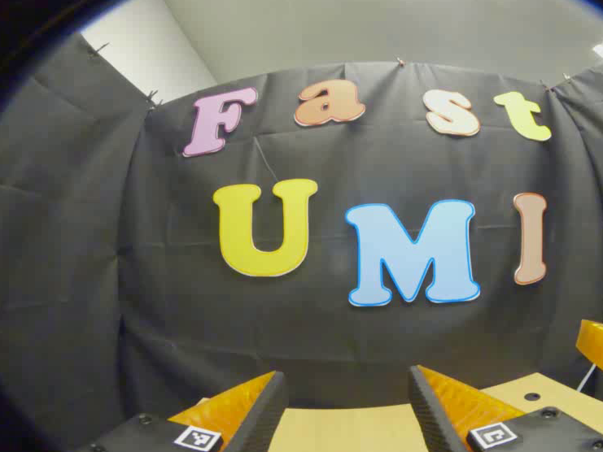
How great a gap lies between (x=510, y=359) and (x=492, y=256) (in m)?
0.467

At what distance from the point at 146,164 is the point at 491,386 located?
177.5 cm

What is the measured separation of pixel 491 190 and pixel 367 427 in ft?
3.184

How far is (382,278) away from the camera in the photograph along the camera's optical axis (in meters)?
0.747

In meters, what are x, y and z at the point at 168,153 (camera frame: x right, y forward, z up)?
(-0.601, 1.018, 0.378)

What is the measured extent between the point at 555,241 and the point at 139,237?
65.89 inches

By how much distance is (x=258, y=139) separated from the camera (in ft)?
3.090

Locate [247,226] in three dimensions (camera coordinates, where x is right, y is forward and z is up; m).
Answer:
(-0.182, 0.867, 0.001)

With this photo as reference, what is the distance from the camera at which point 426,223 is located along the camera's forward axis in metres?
0.752

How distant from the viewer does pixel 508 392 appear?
0.488m

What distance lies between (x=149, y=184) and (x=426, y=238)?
3.680 feet

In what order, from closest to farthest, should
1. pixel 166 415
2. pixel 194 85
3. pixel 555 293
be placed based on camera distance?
1. pixel 555 293
2. pixel 166 415
3. pixel 194 85

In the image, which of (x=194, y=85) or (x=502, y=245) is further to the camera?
(x=194, y=85)

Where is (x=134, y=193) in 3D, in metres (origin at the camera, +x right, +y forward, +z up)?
(-0.764, 1.000, 0.190)

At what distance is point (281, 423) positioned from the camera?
1.820 ft

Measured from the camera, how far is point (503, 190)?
2.365ft

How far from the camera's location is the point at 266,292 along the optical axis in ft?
2.656

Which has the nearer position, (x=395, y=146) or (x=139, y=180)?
(x=395, y=146)

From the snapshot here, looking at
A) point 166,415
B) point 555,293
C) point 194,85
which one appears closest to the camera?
point 555,293

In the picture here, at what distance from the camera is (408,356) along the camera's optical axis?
2.225ft

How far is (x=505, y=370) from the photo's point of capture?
0.587 m

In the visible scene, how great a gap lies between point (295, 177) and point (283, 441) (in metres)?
0.921

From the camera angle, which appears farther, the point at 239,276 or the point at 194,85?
the point at 194,85
